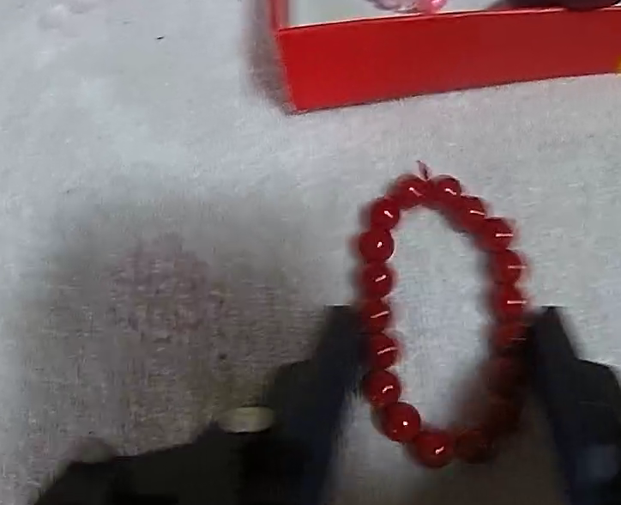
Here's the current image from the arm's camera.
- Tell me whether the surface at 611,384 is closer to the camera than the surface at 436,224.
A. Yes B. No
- A.
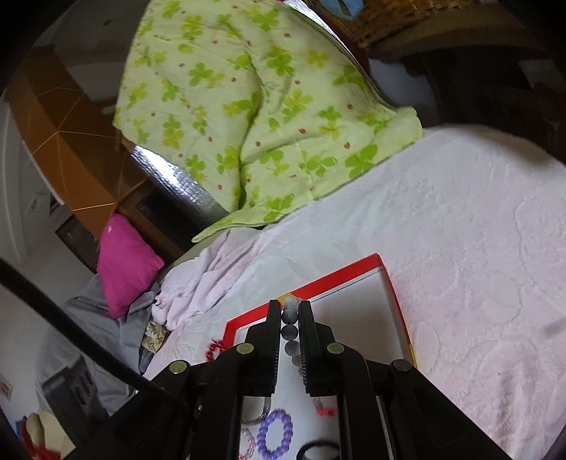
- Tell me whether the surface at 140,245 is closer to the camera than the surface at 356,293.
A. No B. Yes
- A.
